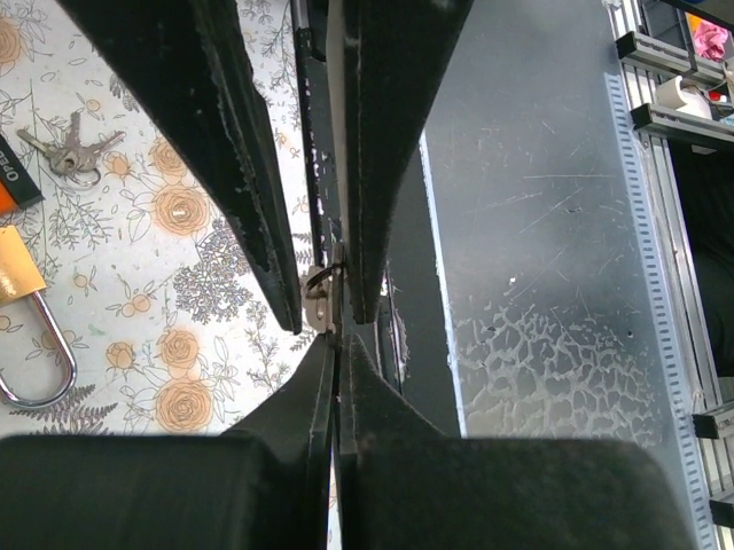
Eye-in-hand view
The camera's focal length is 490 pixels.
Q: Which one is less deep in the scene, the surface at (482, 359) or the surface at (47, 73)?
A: Should be the surface at (47, 73).
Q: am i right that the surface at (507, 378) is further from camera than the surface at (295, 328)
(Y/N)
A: Y.
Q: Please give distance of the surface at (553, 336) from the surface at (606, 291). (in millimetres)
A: 117 millimetres or so.
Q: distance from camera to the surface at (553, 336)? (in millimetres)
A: Looks like 546 millimetres.
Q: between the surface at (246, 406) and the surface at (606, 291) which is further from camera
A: the surface at (606, 291)
